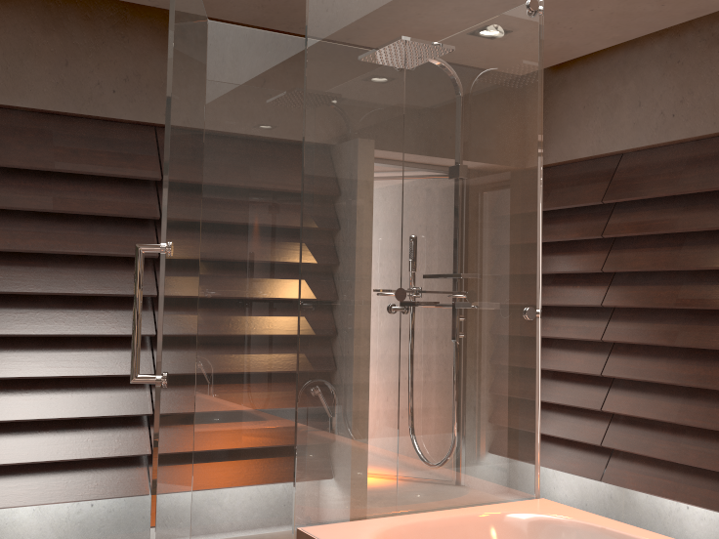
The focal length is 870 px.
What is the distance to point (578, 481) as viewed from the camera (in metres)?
5.09

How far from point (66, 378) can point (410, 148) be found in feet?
7.40

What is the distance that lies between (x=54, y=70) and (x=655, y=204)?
3090 mm

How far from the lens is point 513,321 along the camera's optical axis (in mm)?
2862

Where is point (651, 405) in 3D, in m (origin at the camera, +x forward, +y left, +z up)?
(4.45, -1.50, -0.70)

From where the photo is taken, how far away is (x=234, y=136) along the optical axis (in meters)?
3.34

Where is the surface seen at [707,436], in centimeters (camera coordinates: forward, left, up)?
(420, -168, -81)

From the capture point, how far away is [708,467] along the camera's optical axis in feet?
13.5

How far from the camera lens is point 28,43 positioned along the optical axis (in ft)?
13.1

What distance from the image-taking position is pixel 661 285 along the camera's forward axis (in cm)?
445

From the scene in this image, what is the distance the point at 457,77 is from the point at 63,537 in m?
2.89

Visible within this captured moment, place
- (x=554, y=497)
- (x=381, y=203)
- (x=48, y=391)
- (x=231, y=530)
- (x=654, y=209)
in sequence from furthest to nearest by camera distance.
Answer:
(x=554, y=497)
(x=654, y=209)
(x=48, y=391)
(x=231, y=530)
(x=381, y=203)

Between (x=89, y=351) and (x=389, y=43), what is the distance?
7.43 feet

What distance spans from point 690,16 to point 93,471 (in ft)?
11.5

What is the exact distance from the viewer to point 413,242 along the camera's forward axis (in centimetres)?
268

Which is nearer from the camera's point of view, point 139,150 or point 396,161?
point 396,161

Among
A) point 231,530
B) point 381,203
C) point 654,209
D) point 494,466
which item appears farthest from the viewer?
point 654,209

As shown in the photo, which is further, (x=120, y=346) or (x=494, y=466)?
(x=120, y=346)

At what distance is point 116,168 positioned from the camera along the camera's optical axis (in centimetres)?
413

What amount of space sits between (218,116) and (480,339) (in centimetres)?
134

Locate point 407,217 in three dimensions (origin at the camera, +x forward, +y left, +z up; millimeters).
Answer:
(2669, -149, 162)

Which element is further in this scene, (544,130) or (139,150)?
(544,130)

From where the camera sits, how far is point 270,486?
3380 millimetres
